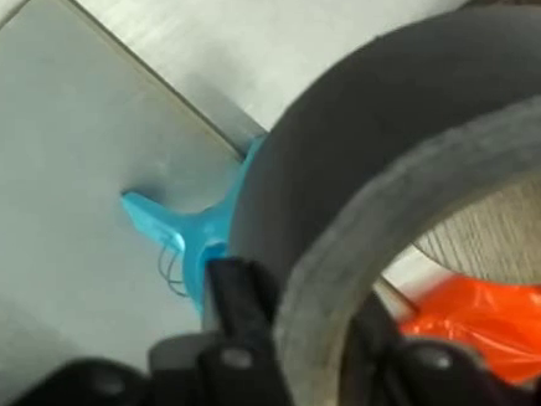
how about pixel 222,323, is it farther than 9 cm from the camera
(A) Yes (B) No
A

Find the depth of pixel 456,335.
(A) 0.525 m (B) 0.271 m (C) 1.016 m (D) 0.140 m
A

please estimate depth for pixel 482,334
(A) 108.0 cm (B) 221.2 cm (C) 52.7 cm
C

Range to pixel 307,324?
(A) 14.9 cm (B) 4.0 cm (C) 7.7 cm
A

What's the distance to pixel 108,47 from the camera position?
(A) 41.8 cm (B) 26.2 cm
A

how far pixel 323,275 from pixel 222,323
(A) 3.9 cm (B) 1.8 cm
B

